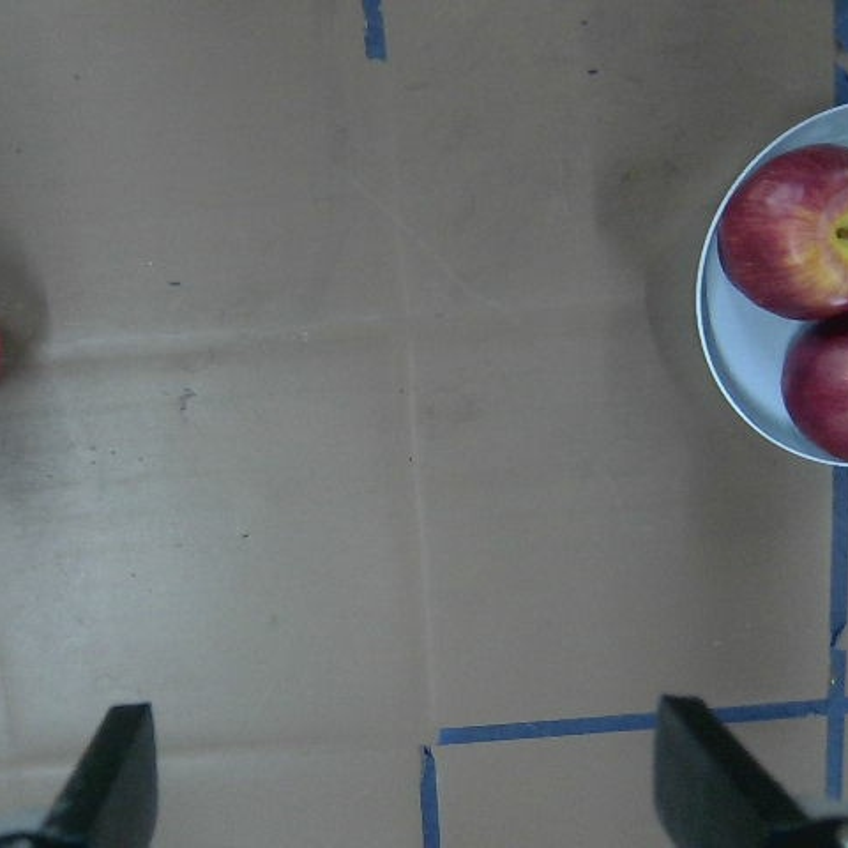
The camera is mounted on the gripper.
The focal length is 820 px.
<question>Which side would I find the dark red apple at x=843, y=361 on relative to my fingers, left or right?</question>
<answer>right</answer>
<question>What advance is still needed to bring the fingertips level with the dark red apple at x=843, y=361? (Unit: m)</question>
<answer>0.23</answer>
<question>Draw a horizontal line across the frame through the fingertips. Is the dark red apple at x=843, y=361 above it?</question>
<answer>yes</answer>
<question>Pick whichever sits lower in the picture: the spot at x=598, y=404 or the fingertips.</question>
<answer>the fingertips</answer>
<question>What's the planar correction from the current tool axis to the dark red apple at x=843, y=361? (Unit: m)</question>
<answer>right: 0.22 / up: 0.06</answer>
